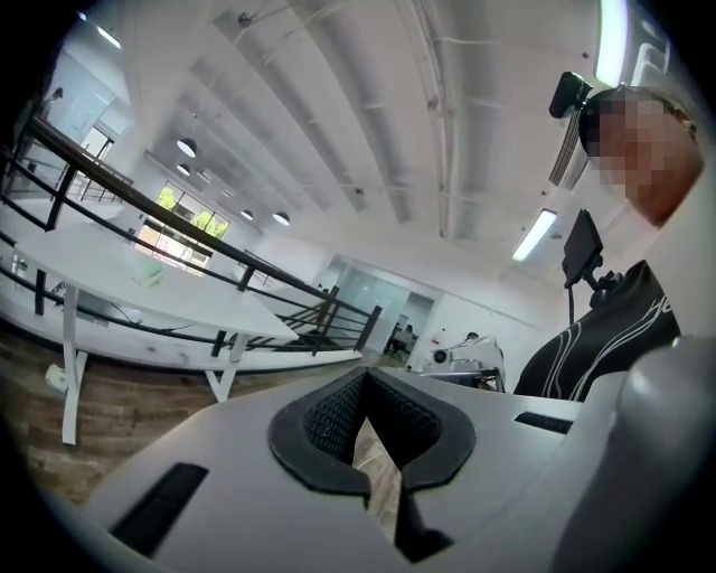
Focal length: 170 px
Which is more close to camera, pixel x=420, y=150 or pixel x=313, y=252?
pixel x=420, y=150

distance pixel x=484, y=197 and pixel x=330, y=251
[m] Roughly is fine. Leave out the unit.
5.3

Pick the nearer of pixel x=298, y=246 and pixel x=484, y=197.
pixel x=484, y=197

